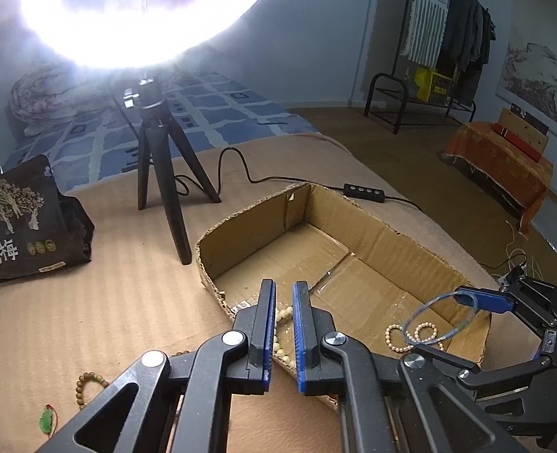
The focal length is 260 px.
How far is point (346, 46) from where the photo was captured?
4.993 feet

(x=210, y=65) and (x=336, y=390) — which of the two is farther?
(x=210, y=65)

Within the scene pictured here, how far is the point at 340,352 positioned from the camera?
0.07 meters

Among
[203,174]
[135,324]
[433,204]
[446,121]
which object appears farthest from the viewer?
[446,121]

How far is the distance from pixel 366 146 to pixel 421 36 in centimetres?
102.1

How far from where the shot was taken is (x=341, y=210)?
0.29 meters

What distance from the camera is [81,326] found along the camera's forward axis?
0.20 metres

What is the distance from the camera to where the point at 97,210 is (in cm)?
32.7

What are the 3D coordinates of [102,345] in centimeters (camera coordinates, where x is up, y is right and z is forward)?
(-11.8, -17.5, 19.1)

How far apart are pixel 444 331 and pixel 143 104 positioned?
1.298 feet

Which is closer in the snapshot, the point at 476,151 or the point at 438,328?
the point at 438,328

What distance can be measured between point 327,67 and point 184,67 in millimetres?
1189

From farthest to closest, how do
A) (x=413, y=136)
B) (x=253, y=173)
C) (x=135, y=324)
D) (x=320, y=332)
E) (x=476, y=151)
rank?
(x=413, y=136)
(x=476, y=151)
(x=253, y=173)
(x=135, y=324)
(x=320, y=332)

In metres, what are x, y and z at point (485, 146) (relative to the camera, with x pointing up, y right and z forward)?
(0.455, 1.190, 1.074)

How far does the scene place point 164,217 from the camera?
1.099 feet

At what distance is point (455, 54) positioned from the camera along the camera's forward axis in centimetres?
131.7

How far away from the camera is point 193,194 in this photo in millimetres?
376

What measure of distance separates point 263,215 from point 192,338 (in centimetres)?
14.7

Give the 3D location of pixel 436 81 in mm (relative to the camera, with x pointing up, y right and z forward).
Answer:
(1150, 1254, 1517)

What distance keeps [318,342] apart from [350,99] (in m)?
2.20

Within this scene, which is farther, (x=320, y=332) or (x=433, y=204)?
(x=433, y=204)

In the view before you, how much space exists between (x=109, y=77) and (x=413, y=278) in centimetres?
105.5

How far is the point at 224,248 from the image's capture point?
0.25 meters
